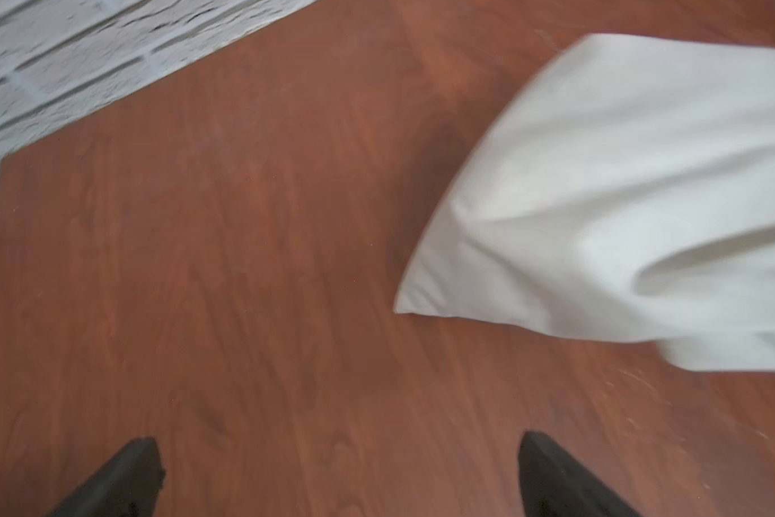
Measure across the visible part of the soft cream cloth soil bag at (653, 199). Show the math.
True size ≈ 13.0 cm
Opposite edges: (642, 340), (666, 40)
Apparent size = sqrt((666 - 642)^2 + (340 - 40)^2) = 301 px
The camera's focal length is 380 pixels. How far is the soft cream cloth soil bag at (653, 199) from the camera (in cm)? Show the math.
Depth = focal length * true size / apparent size = 380 * 13.0 / 301 = 16.4 cm
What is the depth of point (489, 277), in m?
0.191
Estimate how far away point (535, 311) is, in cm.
18.3
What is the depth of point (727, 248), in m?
0.157
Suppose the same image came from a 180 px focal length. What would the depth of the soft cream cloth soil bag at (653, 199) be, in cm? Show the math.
Depth = focal length * true size / apparent size = 180 * 13.0 / 301 = 7.8 cm
